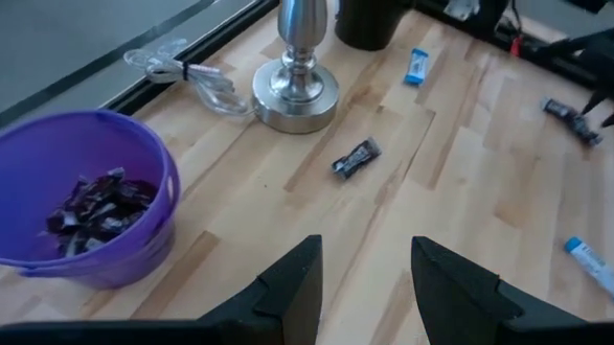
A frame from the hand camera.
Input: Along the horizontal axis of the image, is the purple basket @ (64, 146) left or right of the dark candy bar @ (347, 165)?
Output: Left.
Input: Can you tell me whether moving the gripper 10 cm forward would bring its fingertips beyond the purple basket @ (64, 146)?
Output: No.
